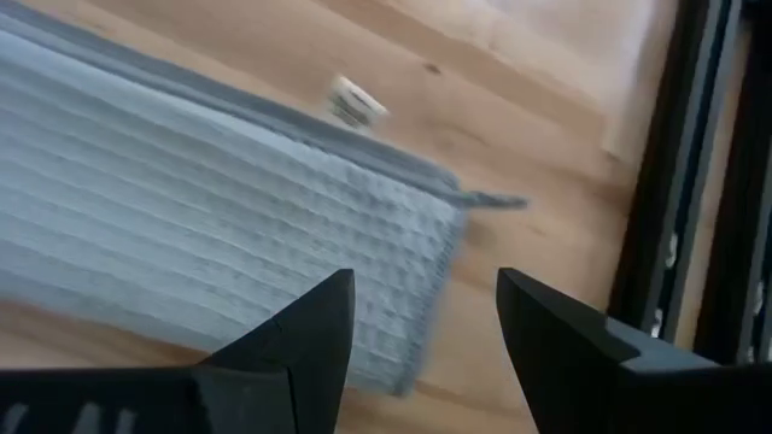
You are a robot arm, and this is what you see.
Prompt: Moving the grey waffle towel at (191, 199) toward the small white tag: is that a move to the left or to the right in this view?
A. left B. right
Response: B

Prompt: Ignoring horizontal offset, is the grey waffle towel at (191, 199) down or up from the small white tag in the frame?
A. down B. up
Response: A

